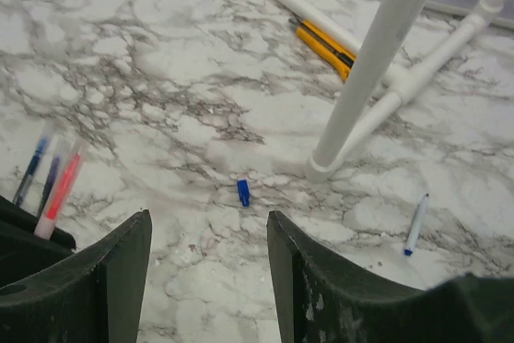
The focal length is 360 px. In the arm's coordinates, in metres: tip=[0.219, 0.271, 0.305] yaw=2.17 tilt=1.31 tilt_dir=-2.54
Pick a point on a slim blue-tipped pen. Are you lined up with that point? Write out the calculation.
Slim blue-tipped pen: pixel (415, 223)
Where the gripper would land if it went straight down: (226, 299)
Gap right in the picture ≈ 0.235 m
Gap up in the picture ≈ 0.082 m
Picture right, in the arm's axes = (cos(yaw), sin(yaw)) = (cos(2.17), sin(2.17)) = (-0.564, 0.826)
Picture up, in the arm's axes = (-sin(yaw), cos(yaw)) = (-0.826, -0.564)
Move = gap right * picture right + gap up * picture up = 0.235 * (-0.564, 0.826) + 0.082 * (-0.826, -0.564) = (-0.200, 0.148) m
Goal = tip + move = (0.219, 0.271) + (-0.200, 0.148) = (0.019, 0.419) m
Distance to move = sqrt((-0.200)^2 + 0.148^2) = 0.249 m
Lined up (within 0.02 m)? 0.249 >= 0.02, so no
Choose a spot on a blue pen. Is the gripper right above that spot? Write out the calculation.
Blue pen: pixel (30, 169)
Where the gripper would land if it went straight down: (226, 299)
Gap right in the picture ≈ -0.260 m
Gap up in the picture ≈ 0.168 m
Picture right, in the arm's axes = (cos(yaw), sin(yaw)) = (cos(2.17), sin(2.17)) = (-0.564, 0.826)
Picture up, in the arm's axes = (-sin(yaw), cos(yaw)) = (-0.826, -0.564)
Move = gap right * picture right + gap up * picture up = -0.260 * (-0.564, 0.826) + 0.168 * (-0.826, -0.564) = (0.008, -0.310) m
Goal = tip + move = (0.219, 0.271) + (0.008, -0.310) = (0.227, -0.039) m
Distance to move = sqrt(0.008^2 + (-0.310)^2) = 0.310 m
Lined up (within 0.02 m)? 0.310 >= 0.02, so no
